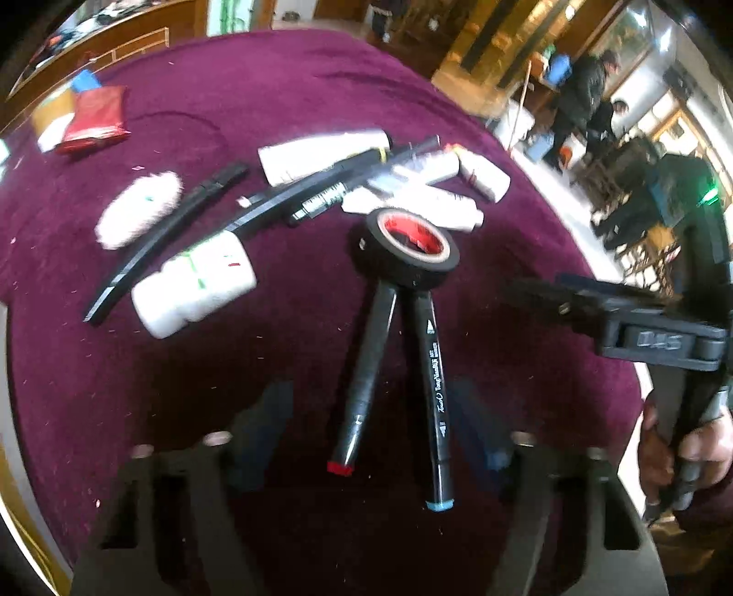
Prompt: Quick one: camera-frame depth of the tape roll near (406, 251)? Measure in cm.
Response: 16.1 centimetres.

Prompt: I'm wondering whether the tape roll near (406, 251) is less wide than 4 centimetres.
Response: No.

